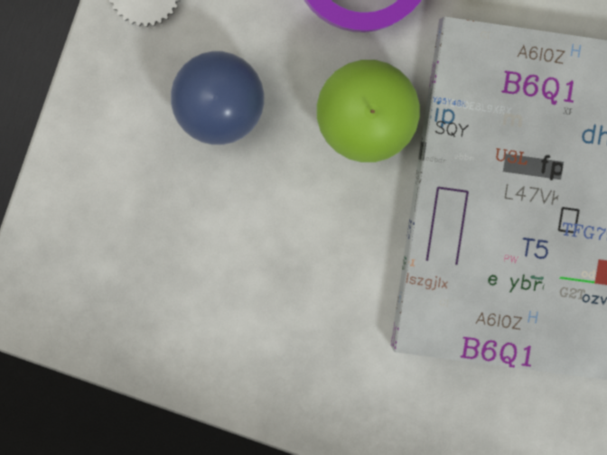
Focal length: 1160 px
> From where this photo was taken, how far away is the book at (529,199)?
a) 851 mm b) 1513 mm
a
> How far does the surface at (443,20) lie from the point of view of this shot?
a) 1665 mm b) 3308 mm c) 838 mm
c
> I'd like the distance from the camera to the ball at (217,97).
a) 426 mm b) 795 mm
b
> What's the as-the-crow-flies distance from the ball at (217,97) to the book at (529,199)?
a) 40 mm b) 133 mm c) 73 mm d) 241 mm
d
> Is the surface at (212,398) in excess of 2000 mm from the lens?
a) No b) Yes
a
